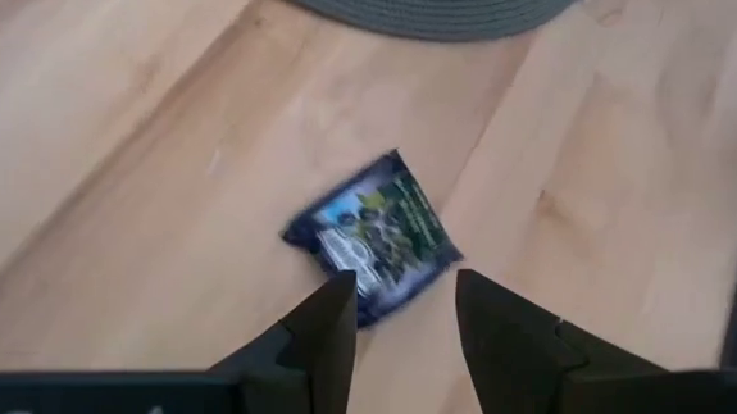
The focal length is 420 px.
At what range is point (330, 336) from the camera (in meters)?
0.07

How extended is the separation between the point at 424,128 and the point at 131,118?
0.14 meters

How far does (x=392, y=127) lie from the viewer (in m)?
0.22

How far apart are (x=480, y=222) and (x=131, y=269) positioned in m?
0.17

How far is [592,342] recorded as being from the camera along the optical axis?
0.07 meters

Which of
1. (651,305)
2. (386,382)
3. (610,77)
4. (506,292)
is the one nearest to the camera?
(506,292)

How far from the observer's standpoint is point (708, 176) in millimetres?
280

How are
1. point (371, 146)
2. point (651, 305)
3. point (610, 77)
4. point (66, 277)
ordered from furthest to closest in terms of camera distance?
point (610, 77) > point (651, 305) > point (371, 146) > point (66, 277)

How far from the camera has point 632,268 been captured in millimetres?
243

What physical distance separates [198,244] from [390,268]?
0.274ft

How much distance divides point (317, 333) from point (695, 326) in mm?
279

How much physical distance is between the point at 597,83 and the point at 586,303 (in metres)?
0.14

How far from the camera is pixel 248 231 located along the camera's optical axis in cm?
18.4

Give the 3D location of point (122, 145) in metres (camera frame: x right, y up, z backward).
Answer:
(-0.105, 0.026, -0.177)

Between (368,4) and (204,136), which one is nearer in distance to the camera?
(204,136)

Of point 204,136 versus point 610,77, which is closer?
point 204,136

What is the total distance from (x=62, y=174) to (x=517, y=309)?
18.0 centimetres

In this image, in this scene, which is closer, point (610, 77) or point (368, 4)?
point (368, 4)

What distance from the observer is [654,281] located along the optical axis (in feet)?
0.81

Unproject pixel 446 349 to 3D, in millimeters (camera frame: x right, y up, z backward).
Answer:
(38, -69, -198)

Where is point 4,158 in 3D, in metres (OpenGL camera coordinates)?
(-0.143, 0.019, -0.163)

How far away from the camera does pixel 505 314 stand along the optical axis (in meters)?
0.08

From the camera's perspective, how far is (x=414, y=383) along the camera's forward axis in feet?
0.62
